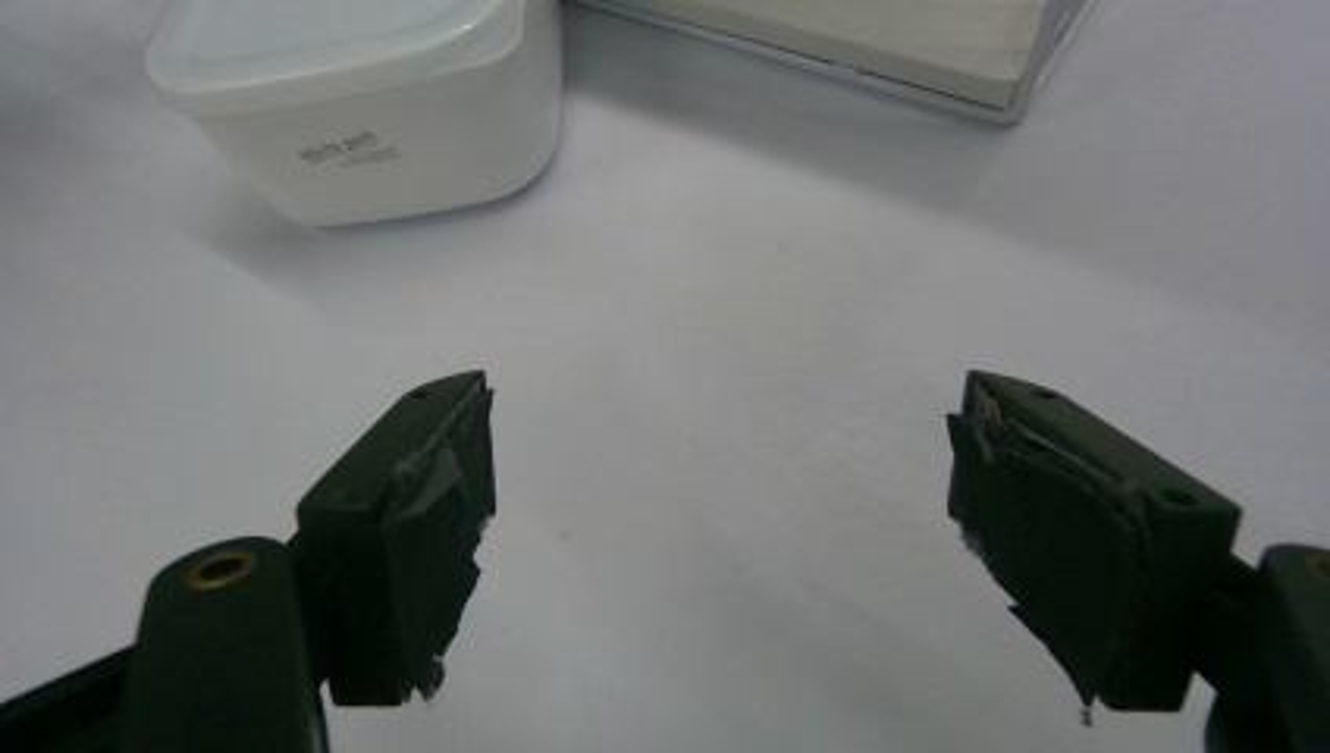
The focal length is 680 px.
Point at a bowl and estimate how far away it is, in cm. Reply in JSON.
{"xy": [371, 101], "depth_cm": 18.5}
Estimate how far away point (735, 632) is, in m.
0.151
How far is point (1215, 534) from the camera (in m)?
0.064
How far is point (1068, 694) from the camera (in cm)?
13.5
